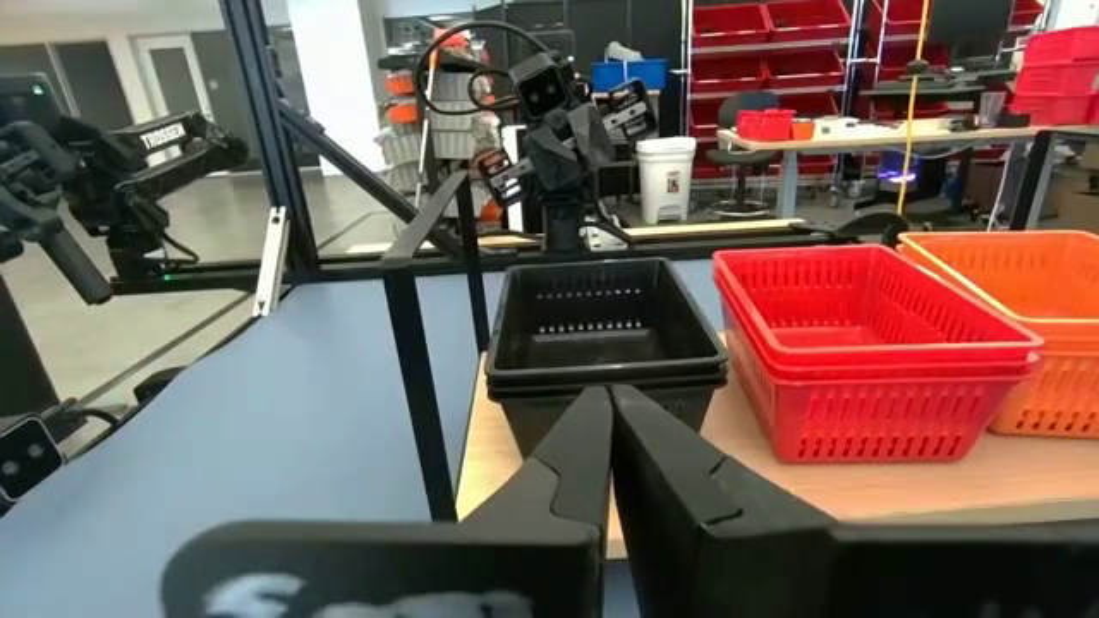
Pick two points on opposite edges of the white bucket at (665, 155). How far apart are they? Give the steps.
Physical span: about 34.3 cm
Edges: (641, 181), (689, 181)
Span in the image = 689 - 641 = 48 px
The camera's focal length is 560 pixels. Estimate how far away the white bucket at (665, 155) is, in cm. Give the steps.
Distance = focal length * physical span / span in the image = 560 * 34.3 / 48 = 400.2 cm
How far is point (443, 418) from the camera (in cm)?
41.6
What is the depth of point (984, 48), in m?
3.416
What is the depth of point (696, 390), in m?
0.250
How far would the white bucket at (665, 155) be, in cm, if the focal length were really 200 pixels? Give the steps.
Distance = focal length * physical span / span in the image = 200 * 34.3 / 48 = 142.9 cm
